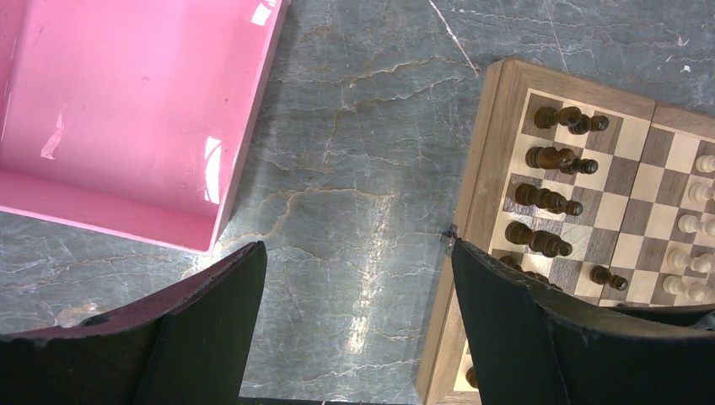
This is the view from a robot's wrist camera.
Query: Do I correct left or right to get aligned with the board near column 624, row 235?
Result: right
Query: Do I correct left or right to get aligned with the pink tray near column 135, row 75?
Result: left
Query: Do I correct left or right to get aligned with the dark pawn near column 604, row 278?
Result: right
Query: In gripper-forward terms, how far away is the pink tray from the tips in centimeters? No need to be exact. Number only.
Result: 13
Query: Distance the end effector must still advance to draw level with the board near column 624, row 235 in centimeters? No need to be exact. Number only.
Result: 10
Query: Determine the axial distance between the fingertips and the dark pawn near column 604, row 278. Answer in centimeters. No need to be exact. Number only.
Result: 6
